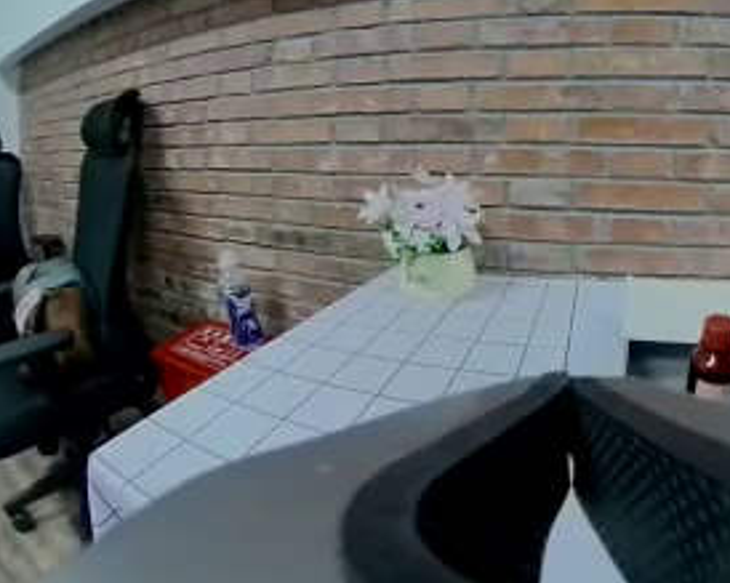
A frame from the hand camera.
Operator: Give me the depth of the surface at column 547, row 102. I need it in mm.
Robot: 578 mm
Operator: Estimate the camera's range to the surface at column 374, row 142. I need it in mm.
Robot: 790 mm
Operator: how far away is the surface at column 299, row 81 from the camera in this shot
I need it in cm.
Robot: 84.9 cm
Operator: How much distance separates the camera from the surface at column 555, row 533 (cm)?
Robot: 25.2 cm
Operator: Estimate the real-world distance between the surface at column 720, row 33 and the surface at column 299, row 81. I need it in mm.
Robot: 852 mm
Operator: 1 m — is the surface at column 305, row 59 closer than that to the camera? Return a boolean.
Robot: true
